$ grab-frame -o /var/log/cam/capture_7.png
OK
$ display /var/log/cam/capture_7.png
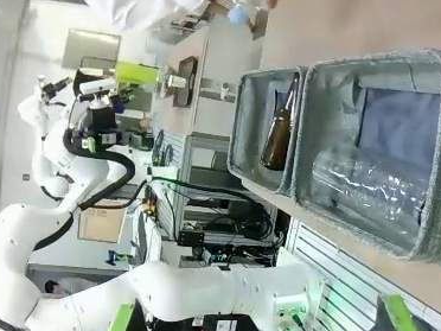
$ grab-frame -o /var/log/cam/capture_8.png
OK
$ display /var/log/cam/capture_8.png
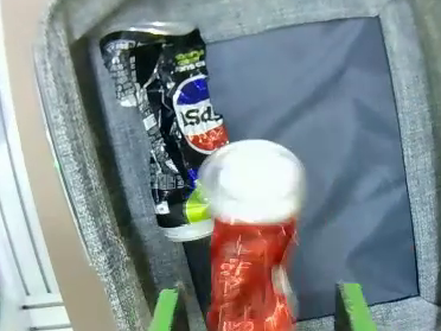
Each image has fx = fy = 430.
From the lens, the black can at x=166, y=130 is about 0.23 metres away.
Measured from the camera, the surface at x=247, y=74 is 0.27 metres away.
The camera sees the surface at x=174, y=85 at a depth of 0.24 metres.
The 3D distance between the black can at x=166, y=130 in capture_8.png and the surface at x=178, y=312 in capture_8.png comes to 0.12 metres.
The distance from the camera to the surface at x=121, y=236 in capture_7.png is 3.31 metres.
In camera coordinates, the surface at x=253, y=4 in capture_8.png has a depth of 0.26 metres.
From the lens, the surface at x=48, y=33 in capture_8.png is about 0.20 metres away.
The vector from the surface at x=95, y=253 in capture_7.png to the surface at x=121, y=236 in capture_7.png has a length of 1.21 metres.
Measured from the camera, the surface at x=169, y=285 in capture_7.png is 0.85 metres away.
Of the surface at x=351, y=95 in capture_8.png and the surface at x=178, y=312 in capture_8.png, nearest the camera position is the surface at x=178, y=312 in capture_8.png.
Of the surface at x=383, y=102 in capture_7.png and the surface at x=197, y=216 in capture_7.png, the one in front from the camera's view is the surface at x=383, y=102 in capture_7.png.
